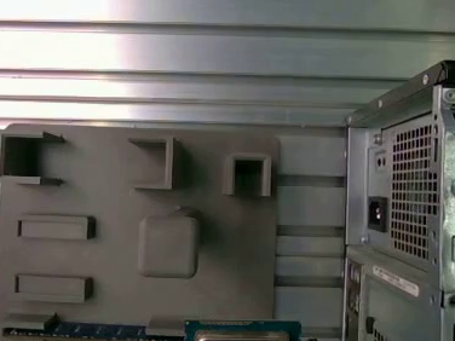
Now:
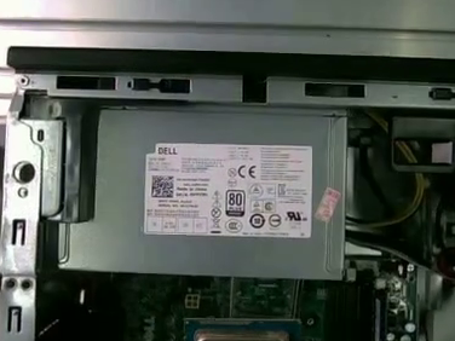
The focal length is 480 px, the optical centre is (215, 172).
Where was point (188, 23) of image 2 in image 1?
[428, 32]
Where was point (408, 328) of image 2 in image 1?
out of view
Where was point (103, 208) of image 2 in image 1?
out of view
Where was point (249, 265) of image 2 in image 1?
out of view
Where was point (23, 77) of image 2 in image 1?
[451, 92]
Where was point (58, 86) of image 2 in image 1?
out of view
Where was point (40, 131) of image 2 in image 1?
out of view
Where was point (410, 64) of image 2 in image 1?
out of view
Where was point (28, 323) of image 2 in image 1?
out of view
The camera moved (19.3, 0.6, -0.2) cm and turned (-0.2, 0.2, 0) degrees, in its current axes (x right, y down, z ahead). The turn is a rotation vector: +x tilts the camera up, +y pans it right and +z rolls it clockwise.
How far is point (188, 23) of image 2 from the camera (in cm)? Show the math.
Match in image 1: (428, 32)
Lens distortion: small
Without the rotation = (428, 32) rotated by (0.2, -0.2, 0) degrees = (426, 30)
Parallax in x = 426 - 188 = 238 px
Pixels from centre = 426 - 215 = 211 px
Depth = (focal length × move right - pixels from centre × move ahead) / parallax = (480 × 19.3 - 211 × (-0.2)) / 238 = (9264 - (-42.2)) / 238 = 9306.2 / 238 = 39.1 cm
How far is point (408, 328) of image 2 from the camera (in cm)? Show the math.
Match in image 1: out of view, so can't triangulate
Depth by eye ≈ 35.2 cm
